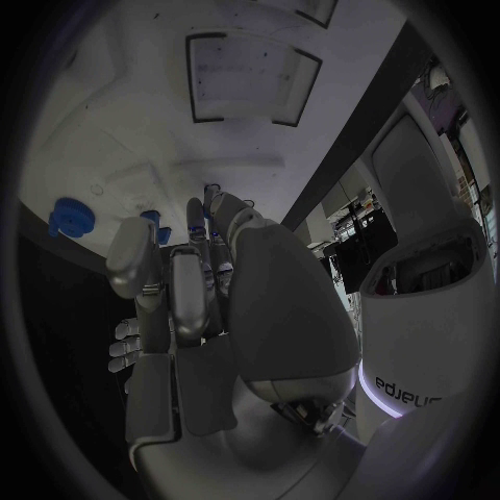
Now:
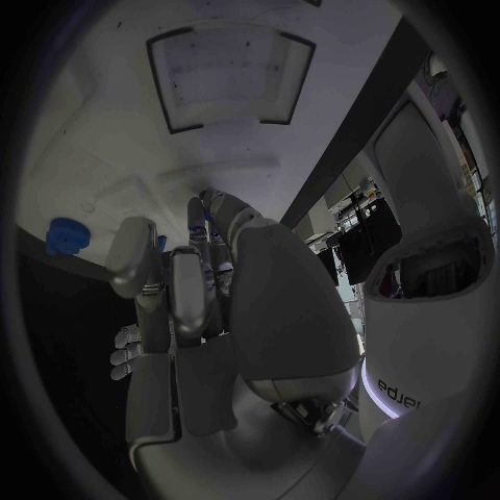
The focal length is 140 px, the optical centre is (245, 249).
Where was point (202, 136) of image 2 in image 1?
[217, 132]
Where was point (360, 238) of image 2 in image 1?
[357, 247]
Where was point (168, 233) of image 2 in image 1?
[173, 225]
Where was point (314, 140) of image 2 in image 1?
[316, 144]
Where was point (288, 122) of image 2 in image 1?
[295, 124]
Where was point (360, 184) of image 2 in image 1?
[358, 195]
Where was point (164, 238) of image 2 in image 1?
[168, 229]
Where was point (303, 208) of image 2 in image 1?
[303, 212]
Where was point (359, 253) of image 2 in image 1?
[356, 263]
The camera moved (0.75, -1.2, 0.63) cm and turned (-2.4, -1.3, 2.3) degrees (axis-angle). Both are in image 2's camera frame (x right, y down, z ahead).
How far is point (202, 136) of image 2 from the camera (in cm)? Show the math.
Match in image 1: (217, 132)
Lens distortion: too large to triangulate
Estimated depth ≈ 8.3 cm
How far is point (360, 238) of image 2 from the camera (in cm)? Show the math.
Match in image 1: (357, 247)
Lens distortion: too large to triangulate
Estimated depth ≈ 85.8 cm
